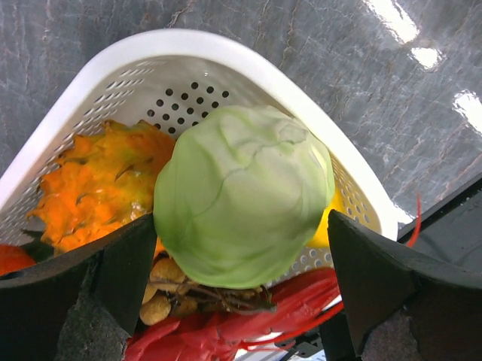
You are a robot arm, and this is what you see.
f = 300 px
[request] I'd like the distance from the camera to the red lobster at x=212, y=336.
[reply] 190 millimetres
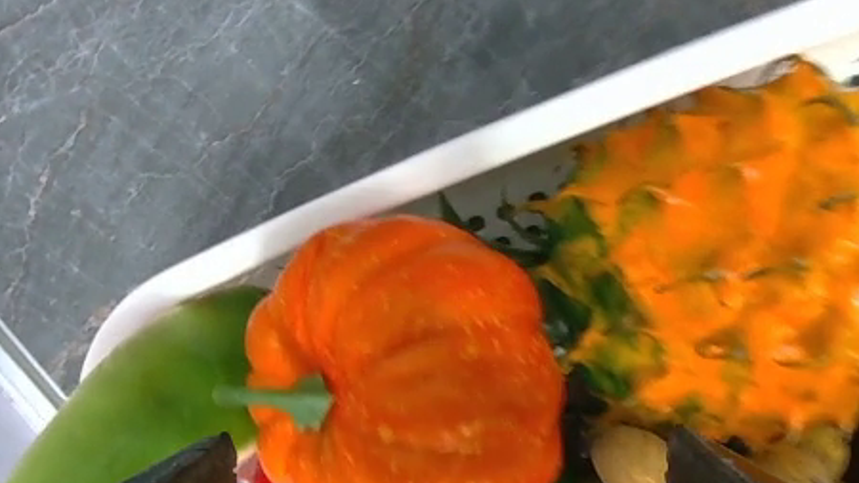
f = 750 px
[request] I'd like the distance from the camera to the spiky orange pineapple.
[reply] 168 millimetres
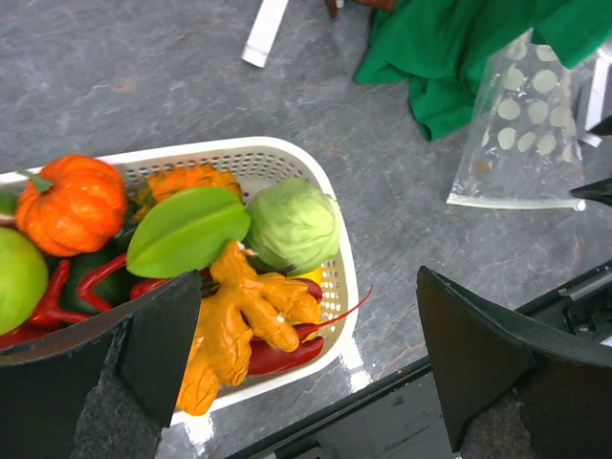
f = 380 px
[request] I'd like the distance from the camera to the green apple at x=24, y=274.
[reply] 262 millimetres
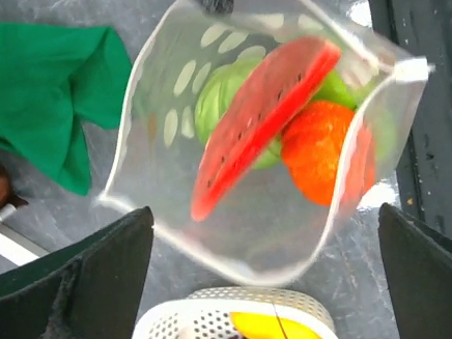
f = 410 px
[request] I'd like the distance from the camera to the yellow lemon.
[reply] 433 millimetres
